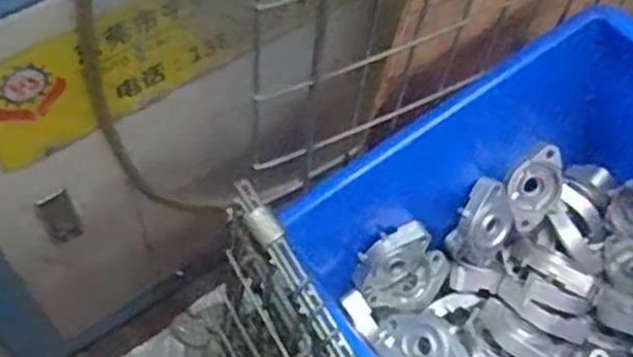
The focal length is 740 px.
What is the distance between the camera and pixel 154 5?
0.55 m

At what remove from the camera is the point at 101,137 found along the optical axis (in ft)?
2.06

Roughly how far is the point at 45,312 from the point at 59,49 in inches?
12.82

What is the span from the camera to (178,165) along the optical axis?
0.72m

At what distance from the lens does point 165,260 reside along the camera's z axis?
85.5 cm

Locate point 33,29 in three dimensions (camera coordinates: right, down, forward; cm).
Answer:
(-19.1, -10.0, 49.8)

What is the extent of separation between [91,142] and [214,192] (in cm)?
19.8

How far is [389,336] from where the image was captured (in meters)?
0.78

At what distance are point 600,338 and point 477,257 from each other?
0.506 ft

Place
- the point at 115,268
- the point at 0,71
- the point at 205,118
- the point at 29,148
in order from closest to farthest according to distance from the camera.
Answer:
the point at 0,71 → the point at 29,148 → the point at 205,118 → the point at 115,268

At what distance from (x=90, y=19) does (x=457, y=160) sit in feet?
1.52

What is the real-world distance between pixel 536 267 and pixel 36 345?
543 mm

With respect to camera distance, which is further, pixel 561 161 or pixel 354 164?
pixel 561 161

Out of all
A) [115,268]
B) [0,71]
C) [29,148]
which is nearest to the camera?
[0,71]

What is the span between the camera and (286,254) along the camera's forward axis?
62.3cm

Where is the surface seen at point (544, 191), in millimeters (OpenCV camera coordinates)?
(252, 14, 819)

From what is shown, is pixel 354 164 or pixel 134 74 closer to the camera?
pixel 134 74

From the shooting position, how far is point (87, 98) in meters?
0.58

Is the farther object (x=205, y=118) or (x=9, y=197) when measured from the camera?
(x=205, y=118)

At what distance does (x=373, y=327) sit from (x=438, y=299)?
0.253 feet

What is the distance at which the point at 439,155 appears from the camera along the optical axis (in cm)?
81.3

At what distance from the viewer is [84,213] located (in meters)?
0.68

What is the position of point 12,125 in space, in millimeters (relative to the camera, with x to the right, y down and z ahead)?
(-228, -40, 554)
